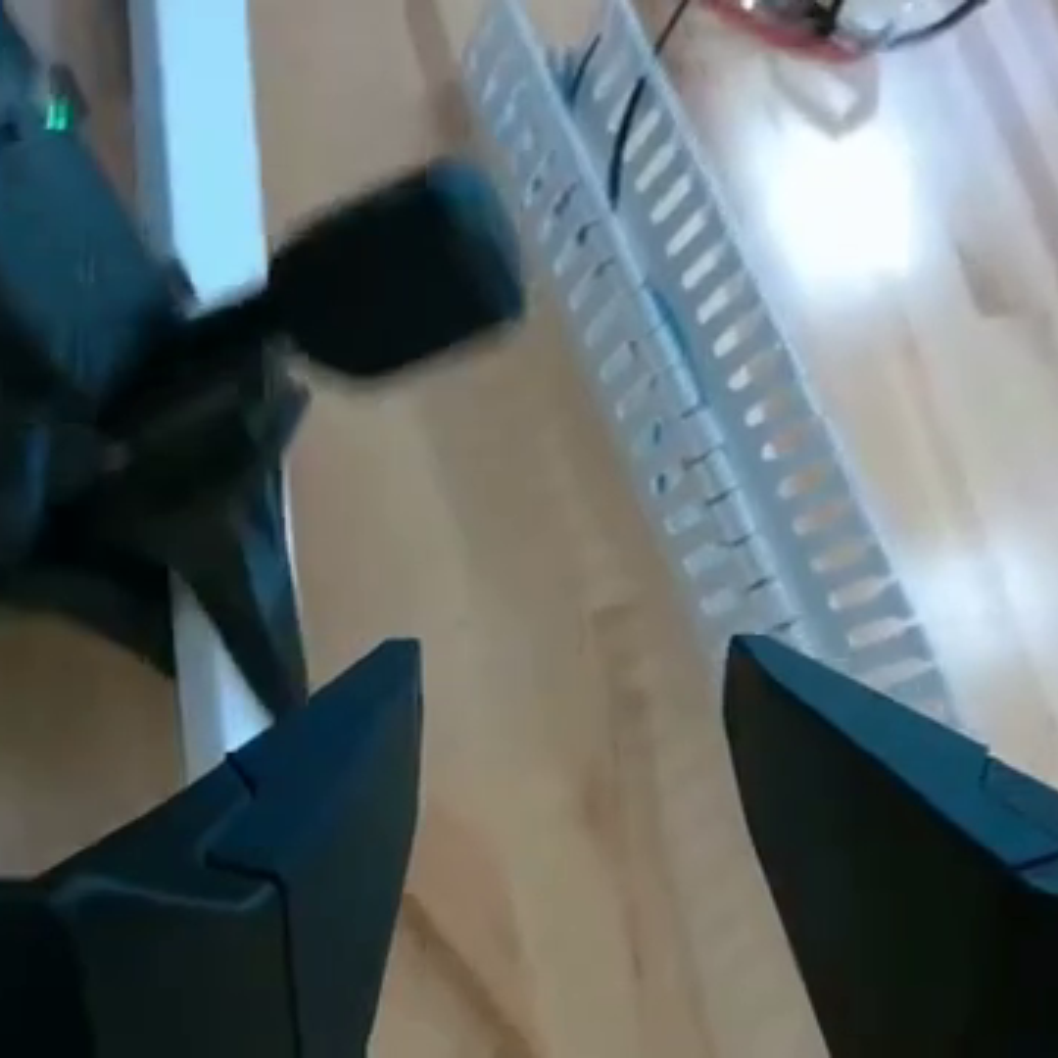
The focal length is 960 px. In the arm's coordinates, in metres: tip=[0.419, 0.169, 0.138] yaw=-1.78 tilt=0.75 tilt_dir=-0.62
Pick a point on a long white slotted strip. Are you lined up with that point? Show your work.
Long white slotted strip: at (745, 524)
Spot straight below the gripper: (338, 781)
Offset right in the picture ≈ 0.114 m
Offset up in the picture ≈ 0.078 m
Picture right, in the arm's axes = (cos(yaw), sin(yaw)) = (cos(-1.78), sin(-1.78)) = (-0.208, -0.978)
Picture up, in the arm's axes = (-sin(yaw), cos(yaw)) = (0.978, -0.208)
Move = offset right × picture right + offset up × picture up = 0.114 × (-0.208, -0.978) + 0.078 × (0.978, -0.208) = (0.053, -0.128) m
New position = tip + move = (0.419, 0.169) + (0.053, -0.128) = (0.472, 0.041) m
Distance to move = √(0.053² + (-0.128)²) = 0.139 m
Lined up (within 0.02 m)? 0.139 ≥ 0.02, so no
